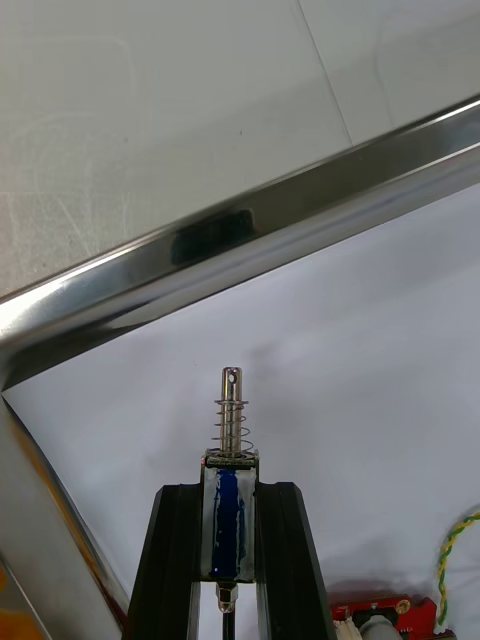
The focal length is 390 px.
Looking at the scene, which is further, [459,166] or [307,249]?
[307,249]

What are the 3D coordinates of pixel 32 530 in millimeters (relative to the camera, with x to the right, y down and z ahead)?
(-63, 70, 123)

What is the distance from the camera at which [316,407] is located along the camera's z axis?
13.8 centimetres

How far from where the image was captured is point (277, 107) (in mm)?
125

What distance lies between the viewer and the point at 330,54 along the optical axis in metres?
0.123

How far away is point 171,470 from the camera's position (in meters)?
0.140

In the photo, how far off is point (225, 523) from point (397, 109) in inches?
5.26

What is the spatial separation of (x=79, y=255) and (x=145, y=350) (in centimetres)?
3.8

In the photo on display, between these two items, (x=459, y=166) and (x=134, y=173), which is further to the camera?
(x=134, y=173)

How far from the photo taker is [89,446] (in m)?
0.138

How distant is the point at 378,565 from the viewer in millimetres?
149

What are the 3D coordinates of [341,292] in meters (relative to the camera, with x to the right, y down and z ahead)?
(0.037, -0.006, 0.133)

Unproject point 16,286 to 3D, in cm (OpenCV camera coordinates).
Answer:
(-7.2, -0.8, 13.1)

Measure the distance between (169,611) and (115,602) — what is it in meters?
0.095

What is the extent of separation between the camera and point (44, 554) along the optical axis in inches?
4.87

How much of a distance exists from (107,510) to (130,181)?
0.381ft

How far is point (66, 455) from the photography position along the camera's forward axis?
137 mm

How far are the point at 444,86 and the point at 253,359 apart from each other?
109 millimetres

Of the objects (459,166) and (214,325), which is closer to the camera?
(459,166)

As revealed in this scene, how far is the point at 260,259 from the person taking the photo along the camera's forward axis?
0.402 ft
